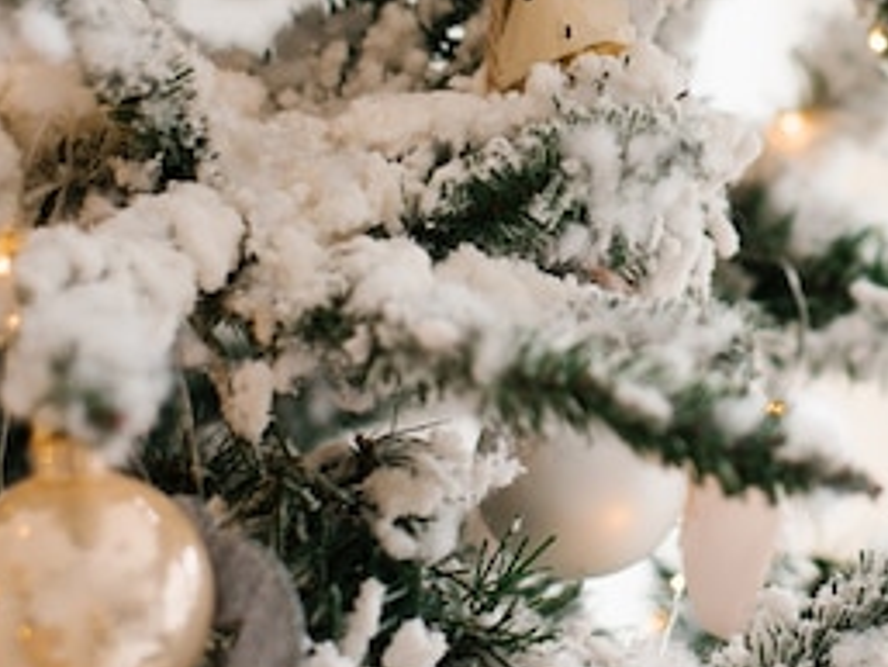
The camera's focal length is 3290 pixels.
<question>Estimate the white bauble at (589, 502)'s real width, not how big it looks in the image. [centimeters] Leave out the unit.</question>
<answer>5.3</answer>
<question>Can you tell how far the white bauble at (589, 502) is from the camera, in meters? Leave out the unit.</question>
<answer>0.902</answer>
